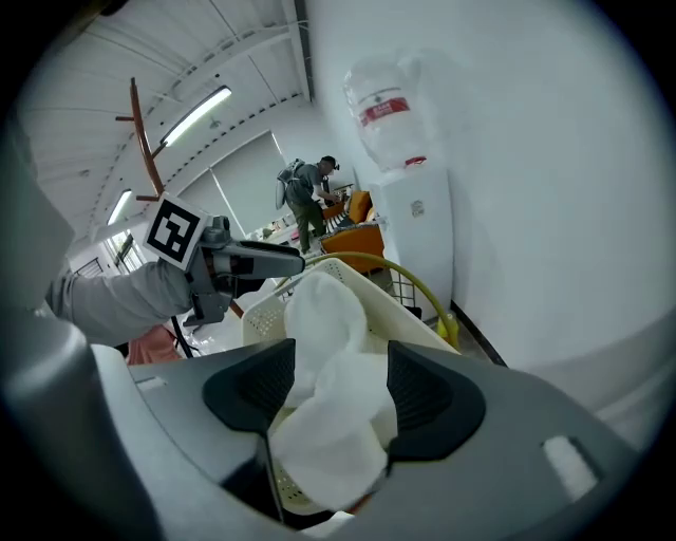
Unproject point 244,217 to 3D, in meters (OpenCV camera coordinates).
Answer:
(-2.291, -1.079, 3.361)

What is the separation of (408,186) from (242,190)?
378.9 centimetres

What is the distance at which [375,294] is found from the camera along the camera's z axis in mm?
259

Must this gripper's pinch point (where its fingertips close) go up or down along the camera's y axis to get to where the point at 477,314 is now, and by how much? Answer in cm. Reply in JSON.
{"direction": "down", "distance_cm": 19.9}

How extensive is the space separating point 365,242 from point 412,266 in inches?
20.31

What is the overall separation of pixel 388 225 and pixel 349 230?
525 millimetres

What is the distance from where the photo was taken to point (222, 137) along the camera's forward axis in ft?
7.921

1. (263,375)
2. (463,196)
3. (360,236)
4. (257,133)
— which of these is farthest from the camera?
(257,133)

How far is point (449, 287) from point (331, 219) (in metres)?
2.127

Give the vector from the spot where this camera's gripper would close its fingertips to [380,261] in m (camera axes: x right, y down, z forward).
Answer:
(0.092, -0.055, 0.227)

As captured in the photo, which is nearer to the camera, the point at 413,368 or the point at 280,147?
the point at 413,368

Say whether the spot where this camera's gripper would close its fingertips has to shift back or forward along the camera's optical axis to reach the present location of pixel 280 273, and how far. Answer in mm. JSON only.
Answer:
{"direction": "forward", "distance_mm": 73}

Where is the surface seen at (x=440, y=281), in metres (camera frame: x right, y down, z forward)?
(0.524, 0.100, 0.752)

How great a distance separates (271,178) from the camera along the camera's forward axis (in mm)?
3047

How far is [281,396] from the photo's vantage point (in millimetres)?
73

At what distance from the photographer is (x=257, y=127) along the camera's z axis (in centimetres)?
246.7

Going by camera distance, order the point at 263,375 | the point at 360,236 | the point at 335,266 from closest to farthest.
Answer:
the point at 263,375 → the point at 335,266 → the point at 360,236

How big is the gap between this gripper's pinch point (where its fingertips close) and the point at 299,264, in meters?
0.105

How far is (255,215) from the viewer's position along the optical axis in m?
3.371

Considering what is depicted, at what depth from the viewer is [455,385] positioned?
4.1 centimetres

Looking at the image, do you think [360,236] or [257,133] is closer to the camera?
[360,236]

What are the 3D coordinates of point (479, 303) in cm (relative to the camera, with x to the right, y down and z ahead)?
(64.2, 19.2, 59.1)

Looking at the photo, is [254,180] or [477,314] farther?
[254,180]

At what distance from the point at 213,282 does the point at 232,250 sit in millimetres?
50

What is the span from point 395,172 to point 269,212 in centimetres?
345.4

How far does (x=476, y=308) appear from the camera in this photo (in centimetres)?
61.1

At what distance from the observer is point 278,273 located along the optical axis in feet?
0.586
